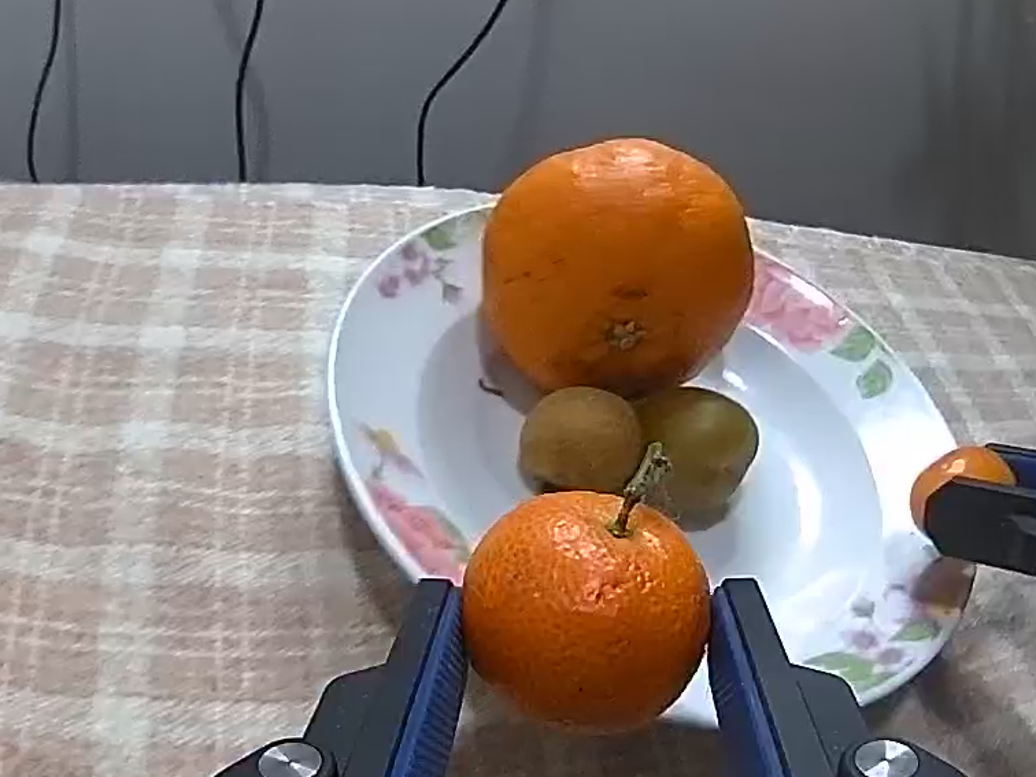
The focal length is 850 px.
the big orange located at (615, 251) width across (inches): 3
Distance (the flowered white plate located at (866, 603), the big orange located at (615, 251)) (inches): 4
range to the big orange located at (615, 251) (inches): 8
